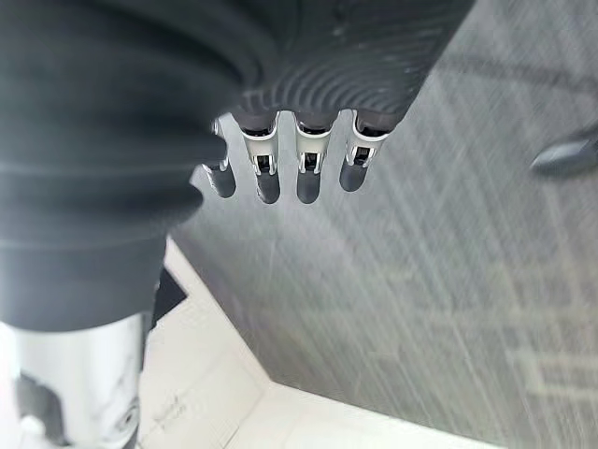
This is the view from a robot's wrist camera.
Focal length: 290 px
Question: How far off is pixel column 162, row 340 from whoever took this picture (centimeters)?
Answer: 154.6

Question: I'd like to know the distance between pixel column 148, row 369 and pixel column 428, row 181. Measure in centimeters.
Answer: 150.8

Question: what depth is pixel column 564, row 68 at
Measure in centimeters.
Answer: 50.2

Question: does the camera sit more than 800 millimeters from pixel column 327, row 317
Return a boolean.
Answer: true

